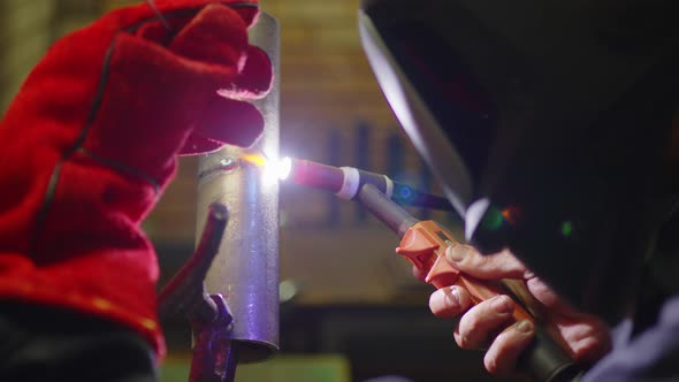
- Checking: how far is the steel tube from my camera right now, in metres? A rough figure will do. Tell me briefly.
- About 0.91 m from the camera.
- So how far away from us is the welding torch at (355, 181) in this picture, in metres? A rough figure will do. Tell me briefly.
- 0.98 m, roughly.
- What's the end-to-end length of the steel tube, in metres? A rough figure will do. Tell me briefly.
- About 0.26 m.
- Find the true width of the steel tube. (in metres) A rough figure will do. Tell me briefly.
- Something like 0.06 m.
